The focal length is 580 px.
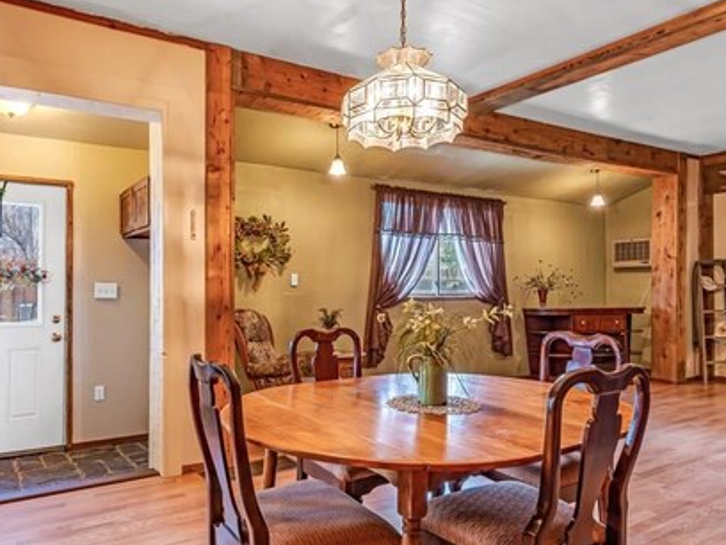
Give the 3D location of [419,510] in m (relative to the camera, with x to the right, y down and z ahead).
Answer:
(0.15, 0.64, 1.57)

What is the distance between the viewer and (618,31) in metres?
3.63

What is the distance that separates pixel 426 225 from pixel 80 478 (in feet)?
15.1

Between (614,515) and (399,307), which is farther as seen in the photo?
(399,307)

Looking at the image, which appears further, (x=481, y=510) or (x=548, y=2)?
(x=548, y=2)

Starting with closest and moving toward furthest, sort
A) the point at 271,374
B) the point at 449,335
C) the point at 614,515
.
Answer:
the point at 614,515, the point at 449,335, the point at 271,374

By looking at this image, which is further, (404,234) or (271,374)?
(404,234)

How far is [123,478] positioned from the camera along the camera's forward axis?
3265 mm

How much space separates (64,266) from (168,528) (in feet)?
7.64

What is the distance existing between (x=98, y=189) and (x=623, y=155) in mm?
5214

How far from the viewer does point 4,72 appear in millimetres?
2834

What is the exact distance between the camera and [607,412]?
156cm

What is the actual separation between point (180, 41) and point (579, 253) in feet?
21.4

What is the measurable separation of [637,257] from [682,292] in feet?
4.29

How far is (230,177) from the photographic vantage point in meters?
3.59

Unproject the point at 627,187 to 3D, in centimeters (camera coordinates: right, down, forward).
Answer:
(349, -111, 818)

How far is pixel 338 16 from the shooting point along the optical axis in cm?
326

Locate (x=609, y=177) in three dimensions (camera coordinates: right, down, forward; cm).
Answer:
(307, -119, 772)

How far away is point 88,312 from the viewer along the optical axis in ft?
13.8

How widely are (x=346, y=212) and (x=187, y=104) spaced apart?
2996 mm

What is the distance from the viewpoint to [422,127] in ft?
7.83

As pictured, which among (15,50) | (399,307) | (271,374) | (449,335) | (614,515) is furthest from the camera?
(399,307)

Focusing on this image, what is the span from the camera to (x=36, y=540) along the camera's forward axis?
8.08 ft
